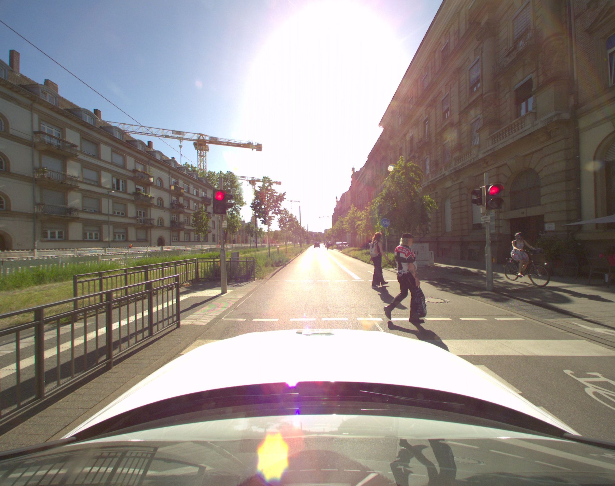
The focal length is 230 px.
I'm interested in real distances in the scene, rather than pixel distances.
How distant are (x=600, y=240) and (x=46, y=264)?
24741 mm

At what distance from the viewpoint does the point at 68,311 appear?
5218mm

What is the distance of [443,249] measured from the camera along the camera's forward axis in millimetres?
19037

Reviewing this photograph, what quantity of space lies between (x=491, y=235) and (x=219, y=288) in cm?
1502

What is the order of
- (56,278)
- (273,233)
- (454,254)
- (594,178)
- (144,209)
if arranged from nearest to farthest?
(594,178)
(56,278)
(454,254)
(144,209)
(273,233)

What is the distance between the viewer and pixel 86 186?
83.1ft

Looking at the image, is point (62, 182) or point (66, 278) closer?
point (66, 278)

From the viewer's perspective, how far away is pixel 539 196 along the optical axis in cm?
1110

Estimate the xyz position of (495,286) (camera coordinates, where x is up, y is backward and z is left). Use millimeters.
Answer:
(-1448, -7515, -6001)

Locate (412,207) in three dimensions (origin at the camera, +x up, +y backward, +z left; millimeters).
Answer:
(2176, -14990, -6586)

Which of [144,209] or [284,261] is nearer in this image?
[284,261]

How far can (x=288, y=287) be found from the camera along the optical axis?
26.1 feet

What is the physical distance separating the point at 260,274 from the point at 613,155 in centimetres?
1409

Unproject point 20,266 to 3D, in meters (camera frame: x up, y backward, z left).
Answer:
(-1.17, -10.94, 13.84)

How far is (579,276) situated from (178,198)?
4879 centimetres

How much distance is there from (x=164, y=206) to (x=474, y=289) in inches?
1705

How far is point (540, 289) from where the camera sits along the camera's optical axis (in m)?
6.83

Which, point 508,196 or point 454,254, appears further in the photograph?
point 454,254

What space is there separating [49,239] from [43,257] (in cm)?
1229

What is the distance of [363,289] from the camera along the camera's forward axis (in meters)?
7.55

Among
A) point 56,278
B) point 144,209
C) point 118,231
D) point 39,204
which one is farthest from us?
point 144,209

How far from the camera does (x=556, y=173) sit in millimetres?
9791

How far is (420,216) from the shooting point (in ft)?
54.0
